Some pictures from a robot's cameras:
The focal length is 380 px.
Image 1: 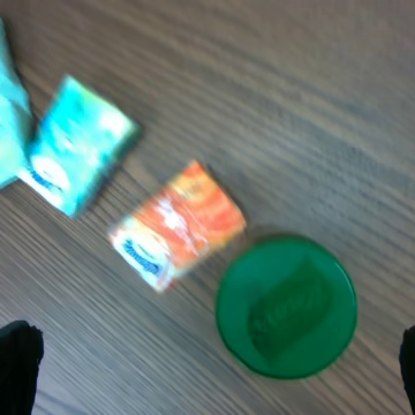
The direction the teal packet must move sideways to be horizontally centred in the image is right.
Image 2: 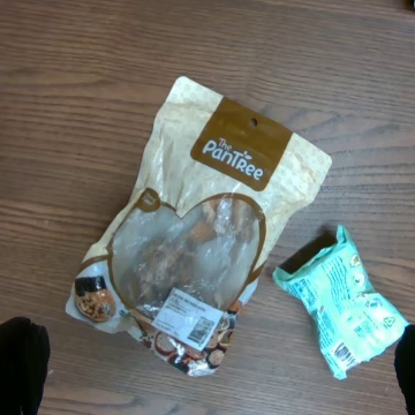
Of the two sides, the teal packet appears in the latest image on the right.
